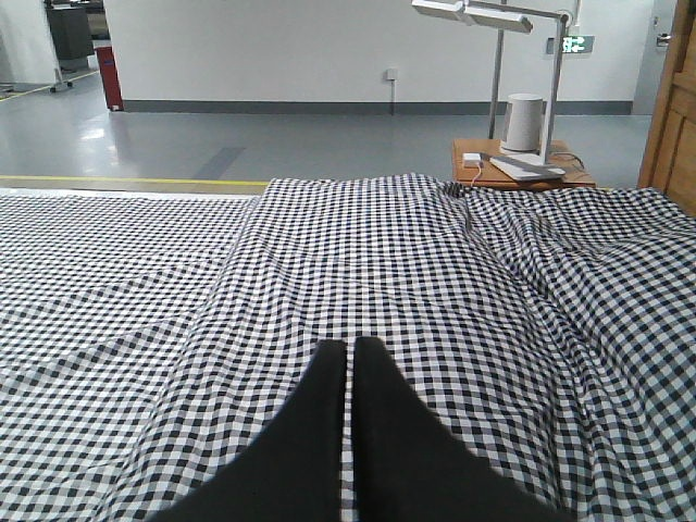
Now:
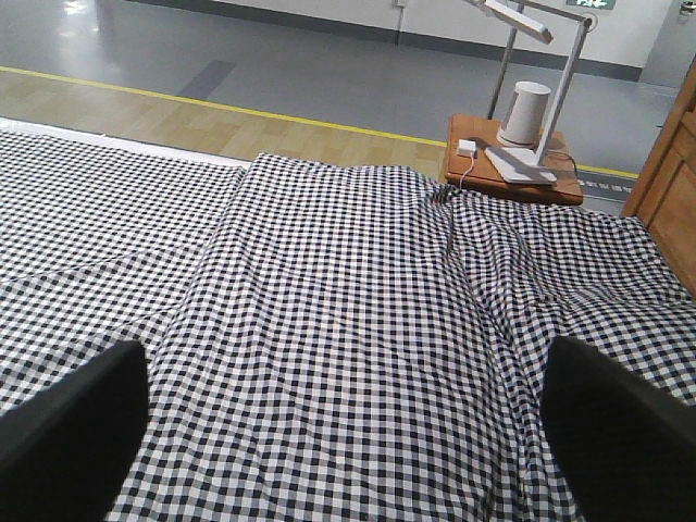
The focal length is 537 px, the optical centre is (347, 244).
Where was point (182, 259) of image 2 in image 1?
[206, 270]
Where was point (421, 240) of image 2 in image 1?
[439, 220]
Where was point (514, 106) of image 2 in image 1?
[511, 114]
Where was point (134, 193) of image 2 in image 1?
[156, 227]
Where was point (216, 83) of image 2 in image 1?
[227, 165]
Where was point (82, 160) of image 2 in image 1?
[105, 209]
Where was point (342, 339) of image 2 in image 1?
[372, 298]
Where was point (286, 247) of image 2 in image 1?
[307, 241]
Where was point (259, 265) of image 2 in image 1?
[282, 256]
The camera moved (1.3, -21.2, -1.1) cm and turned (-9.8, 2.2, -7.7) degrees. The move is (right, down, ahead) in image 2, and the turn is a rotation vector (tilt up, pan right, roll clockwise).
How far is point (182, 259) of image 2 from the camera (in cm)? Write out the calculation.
Match in image 1: (206, 270)
Lens distortion: small
Corrected for the turn = (206, 270) rotated by (9.8, -2.2, 7.7) degrees = (186, 157)
Parallax in y = 157 − 259 = -102 px
Pixels from centre = 157 − 244 = -87 px
Depth = (focal length × move down − pixels from centre × move ahead) / parallax = (537 × (-21.2) − (-87) × (-1.1)) / (-102) = (-11384.4 − 95.7) / (-102) = -11480.1 / (-102) = 112.5 cm
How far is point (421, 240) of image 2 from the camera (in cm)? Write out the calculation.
Match in image 1: (439, 220)
Lens distortion: small
Corrected for the turn = (439, 220) rotated by (9.8, -2.2, 7.7) degrees = (428, 139)
Parallax in y = 139 − 240 = -101 px
Pixels from centre = 139 − 244 = -105 px
Depth = (focal length × move down − pixels from centre × move ahead) / parallax = (537 × (-21.2) − (-105) × (-1.1)) / (-101) = (-11384.4 − 115.5) / (-101) = -11499.9 / (-101) = 113.9 cm
